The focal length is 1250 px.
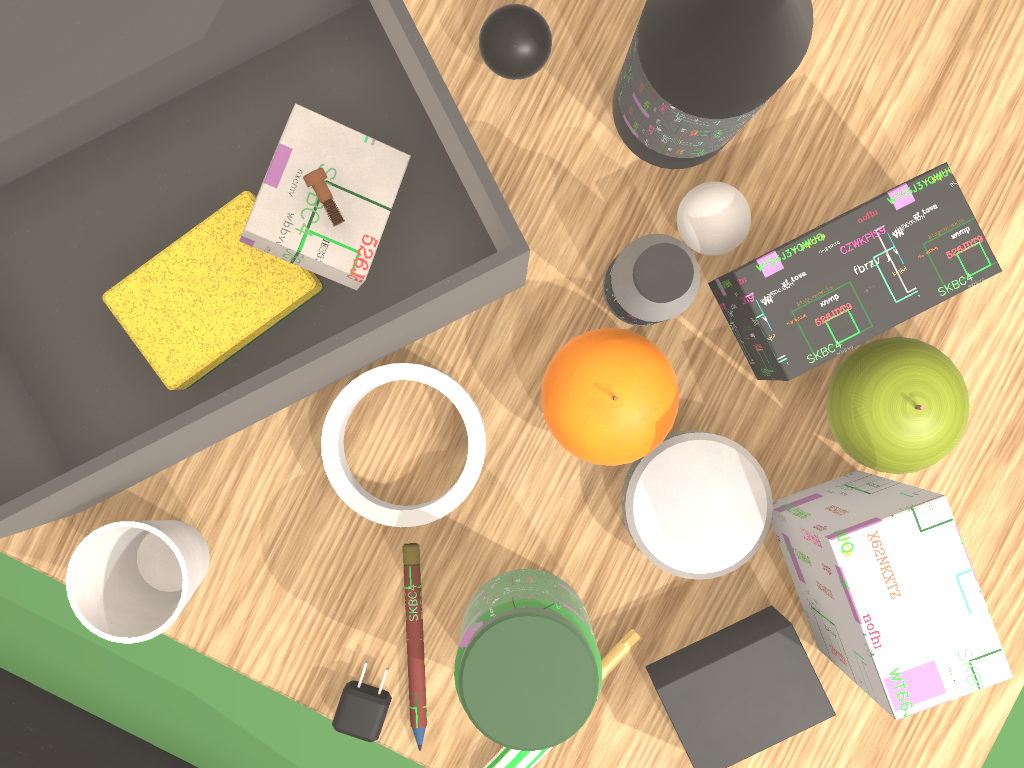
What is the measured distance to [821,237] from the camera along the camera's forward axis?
665 millimetres

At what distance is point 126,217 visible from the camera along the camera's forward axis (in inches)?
29.49

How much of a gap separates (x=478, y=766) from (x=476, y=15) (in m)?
0.451

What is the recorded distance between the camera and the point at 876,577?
600 millimetres

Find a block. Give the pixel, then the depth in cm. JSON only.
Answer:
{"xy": [740, 690], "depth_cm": 69.9}

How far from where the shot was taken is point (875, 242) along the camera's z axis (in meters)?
0.665

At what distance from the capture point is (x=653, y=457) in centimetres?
71.9

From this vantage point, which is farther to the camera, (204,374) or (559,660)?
(204,374)

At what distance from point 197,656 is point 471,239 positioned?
844 mm

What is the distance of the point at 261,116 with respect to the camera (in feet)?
2.455

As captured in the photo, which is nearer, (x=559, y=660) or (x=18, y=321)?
(x=559, y=660)

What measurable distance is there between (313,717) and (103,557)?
769 millimetres

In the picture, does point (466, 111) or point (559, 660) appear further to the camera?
point (466, 111)

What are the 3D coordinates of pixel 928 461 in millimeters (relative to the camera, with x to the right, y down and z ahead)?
(231, 43, 696)

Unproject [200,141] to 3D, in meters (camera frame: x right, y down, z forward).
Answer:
(-0.186, -0.145, 0.748)

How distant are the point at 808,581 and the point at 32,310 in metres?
0.481

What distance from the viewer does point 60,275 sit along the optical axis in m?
0.749

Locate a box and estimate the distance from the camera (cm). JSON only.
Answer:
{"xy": [353, 189], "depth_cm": 71.1}

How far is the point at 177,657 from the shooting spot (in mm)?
1417
